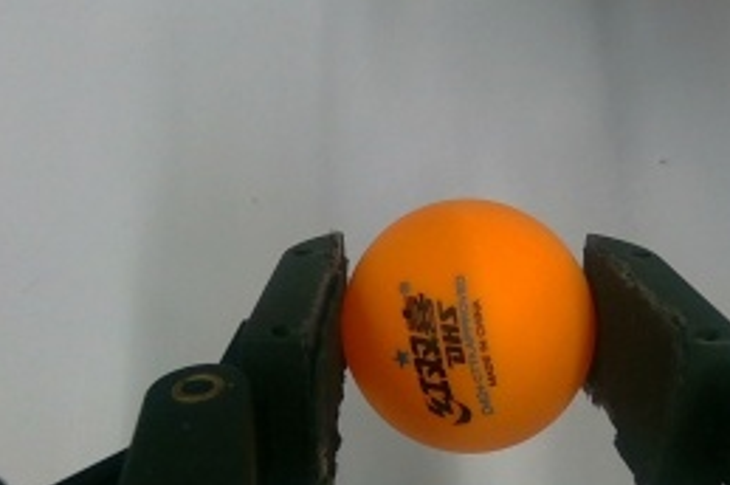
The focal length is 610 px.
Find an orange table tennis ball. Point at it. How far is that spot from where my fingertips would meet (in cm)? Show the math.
Where the fingertips would meet: pixel (463, 286), depth ≈ 11.4 cm
Orange table tennis ball: pixel (466, 314), depth ≈ 7.4 cm
Ahead = object depth − fingertip depth = 7.4 − 11.4 = -4.0 cm
Right of the fingertips ≈ -0.3 cm
Down from the fingertips ≈ 0.1 cm
Straight-line distance = √(ahead² + right² + down²) = √((-4.0)² + (-0.3)² + 0.1²) = 4.0 cm
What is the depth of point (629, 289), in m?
0.08
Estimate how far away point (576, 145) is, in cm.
20.3
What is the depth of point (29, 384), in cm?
21.8
